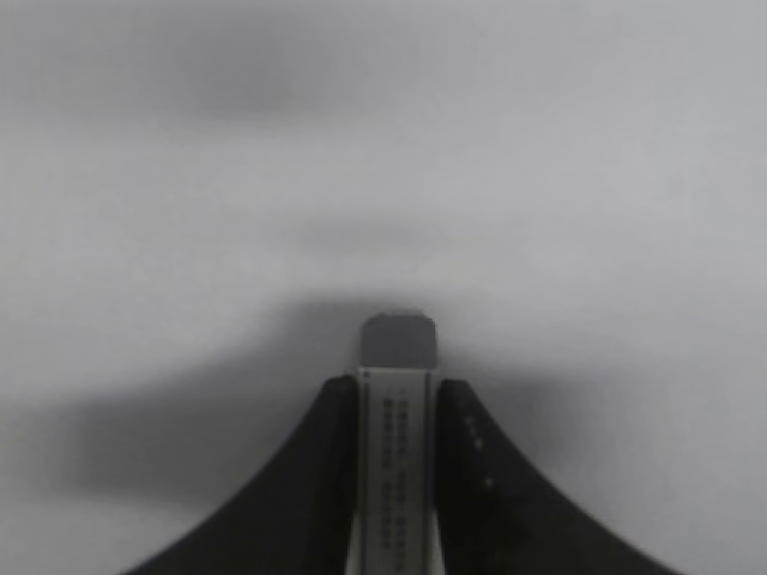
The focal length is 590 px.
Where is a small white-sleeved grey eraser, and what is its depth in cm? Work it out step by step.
Pixel: (397, 359)
Opposite edges: (360, 340), (436, 340)
Apparent span = 436 − 360 = 76 px
Physical span ≈ 1.5 cm
Depth = focal length × physical span ÷ apparent span = 590 × 1.5 ÷ 76 = 11.6 cm
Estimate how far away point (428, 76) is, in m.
0.119
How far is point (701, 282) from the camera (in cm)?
13.0
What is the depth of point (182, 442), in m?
0.120
